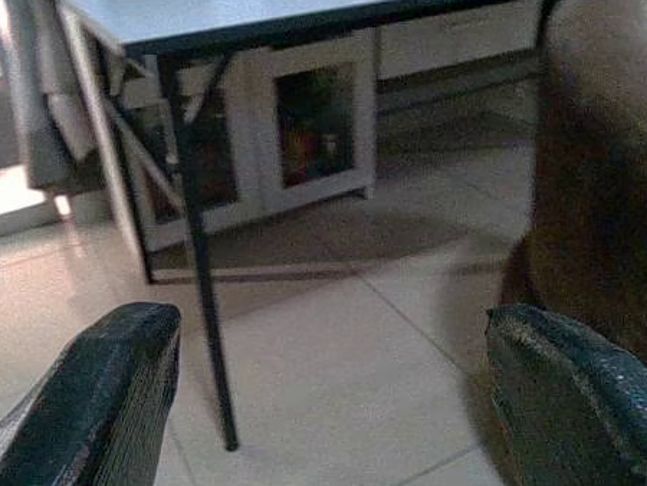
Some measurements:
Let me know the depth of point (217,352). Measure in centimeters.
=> Point (217,352) sits about 87.1 cm away.
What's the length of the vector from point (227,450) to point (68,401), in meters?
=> 1.002 m
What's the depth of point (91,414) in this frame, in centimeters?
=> The camera is 6.3 cm from point (91,414).
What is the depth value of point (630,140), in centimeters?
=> The depth is 57.2 cm.
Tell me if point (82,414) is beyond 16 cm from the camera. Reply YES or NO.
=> NO
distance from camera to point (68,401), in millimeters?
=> Its depth is about 65 mm.
